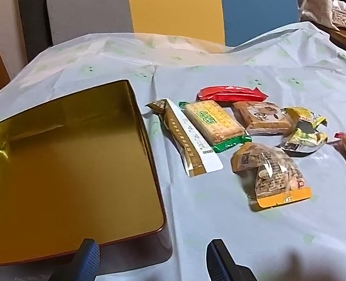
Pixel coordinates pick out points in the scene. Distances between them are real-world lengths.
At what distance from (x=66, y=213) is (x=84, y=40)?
855 millimetres

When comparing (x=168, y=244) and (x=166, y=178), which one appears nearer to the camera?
(x=168, y=244)

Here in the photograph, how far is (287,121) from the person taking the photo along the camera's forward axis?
0.33 m

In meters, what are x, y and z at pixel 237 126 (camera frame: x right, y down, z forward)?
(0.089, -0.021, 0.326)

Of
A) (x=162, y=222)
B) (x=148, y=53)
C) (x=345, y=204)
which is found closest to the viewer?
(x=162, y=222)

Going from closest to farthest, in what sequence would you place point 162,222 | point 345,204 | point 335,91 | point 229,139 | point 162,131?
point 162,222, point 345,204, point 229,139, point 162,131, point 335,91

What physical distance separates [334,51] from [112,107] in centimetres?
84.2

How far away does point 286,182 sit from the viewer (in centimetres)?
24.4

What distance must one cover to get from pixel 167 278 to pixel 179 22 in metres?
0.97

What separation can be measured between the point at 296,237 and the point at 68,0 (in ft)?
3.73

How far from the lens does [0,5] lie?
3.236 feet

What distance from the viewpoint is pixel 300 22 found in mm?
909

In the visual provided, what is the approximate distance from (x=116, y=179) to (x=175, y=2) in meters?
0.88

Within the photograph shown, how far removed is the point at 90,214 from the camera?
247mm

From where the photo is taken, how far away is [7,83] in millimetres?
1252

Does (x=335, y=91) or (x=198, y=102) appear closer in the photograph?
(x=198, y=102)

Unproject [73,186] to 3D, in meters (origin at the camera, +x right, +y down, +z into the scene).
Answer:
(-0.124, 0.055, 0.281)

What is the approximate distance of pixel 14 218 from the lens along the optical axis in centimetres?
24.6

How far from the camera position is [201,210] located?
0.788 feet

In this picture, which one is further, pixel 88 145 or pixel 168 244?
pixel 88 145

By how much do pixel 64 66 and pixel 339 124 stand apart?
2.392 feet

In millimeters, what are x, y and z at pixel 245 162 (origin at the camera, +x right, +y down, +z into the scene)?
(84, 24, 273)

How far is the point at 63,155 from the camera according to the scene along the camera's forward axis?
32.9 centimetres
